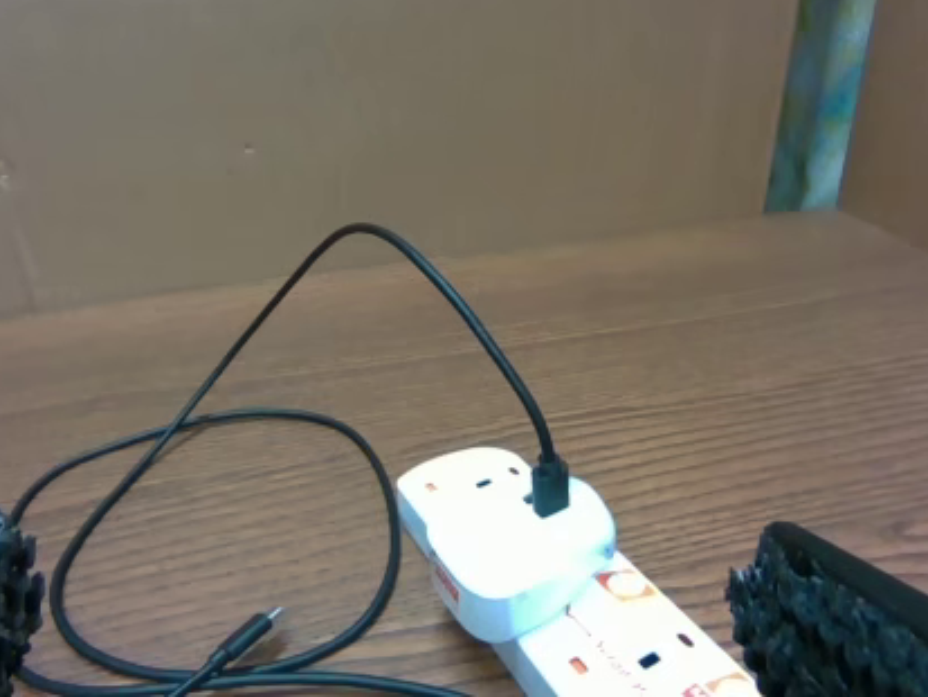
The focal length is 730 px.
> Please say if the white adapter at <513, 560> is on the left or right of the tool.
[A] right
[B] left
[A] right
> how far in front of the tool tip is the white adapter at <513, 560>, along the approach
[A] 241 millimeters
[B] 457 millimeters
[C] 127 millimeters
[C] 127 millimeters
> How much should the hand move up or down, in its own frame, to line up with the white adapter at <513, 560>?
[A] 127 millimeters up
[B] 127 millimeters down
[B] 127 millimeters down
